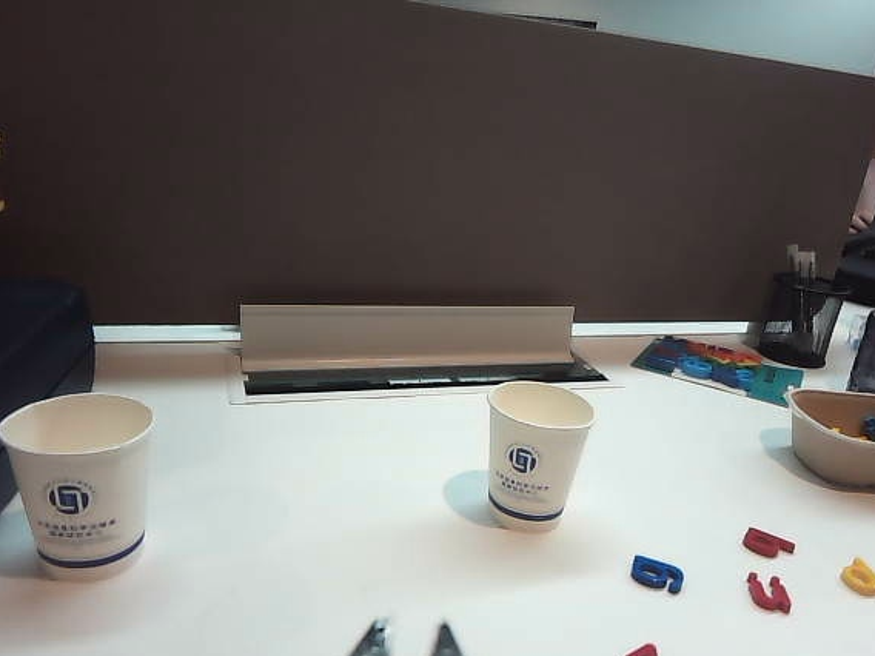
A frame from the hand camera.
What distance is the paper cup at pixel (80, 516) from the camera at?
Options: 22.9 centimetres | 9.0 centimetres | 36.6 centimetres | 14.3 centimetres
36.6 centimetres
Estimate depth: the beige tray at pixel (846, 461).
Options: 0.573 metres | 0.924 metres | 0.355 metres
0.573 metres
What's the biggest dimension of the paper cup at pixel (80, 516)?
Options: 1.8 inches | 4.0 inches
4.0 inches
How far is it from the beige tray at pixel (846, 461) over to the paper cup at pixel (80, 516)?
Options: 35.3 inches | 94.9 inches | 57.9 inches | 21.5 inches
21.5 inches
